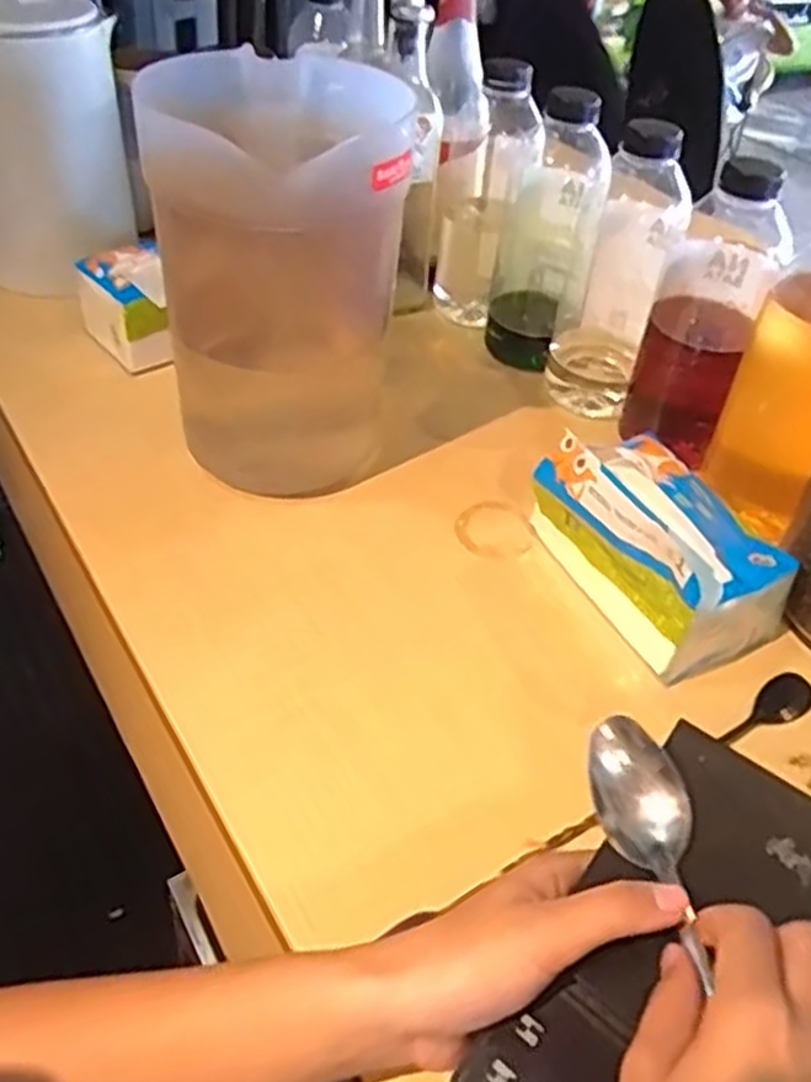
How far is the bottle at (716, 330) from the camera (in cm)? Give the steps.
Edges: (771, 161), (653, 437)
Actual span ≈ 22.4 cm
Span in pixels = √((771 − 653)² + (437 − 161)²) = 300 px
Focal length ≈ 860 px
Depth = focal length × actual span / span in pixels = 860 × 22.4 / 300 = 64.2 cm
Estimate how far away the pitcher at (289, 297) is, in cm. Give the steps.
Edges: (272, 57), (272, 496)
Actual span ≈ 29.6 cm
Span in pixels = 496 − 57 = 439 px
Depth = focal length × actual span / span in pixels = 860 × 29.6 / 439 = 58.0 cm
